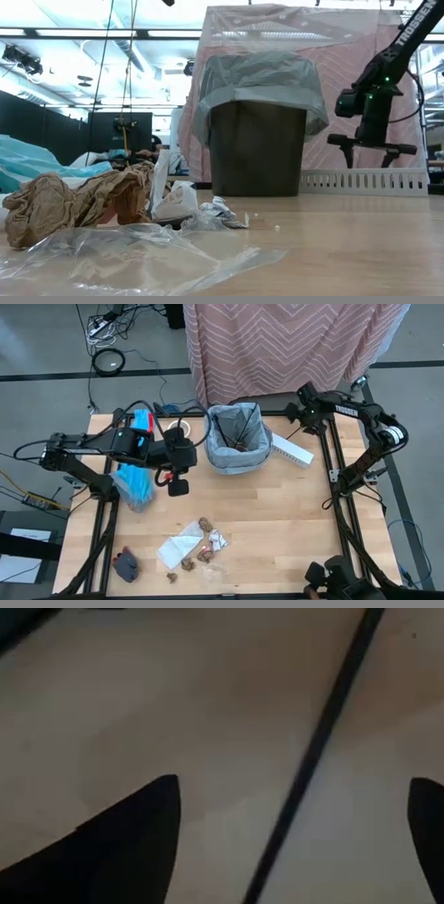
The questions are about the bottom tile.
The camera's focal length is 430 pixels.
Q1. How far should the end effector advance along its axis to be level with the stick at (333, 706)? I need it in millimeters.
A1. 29mm along the approach axis.

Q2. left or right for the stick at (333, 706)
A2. It's right for the stick at (333, 706).

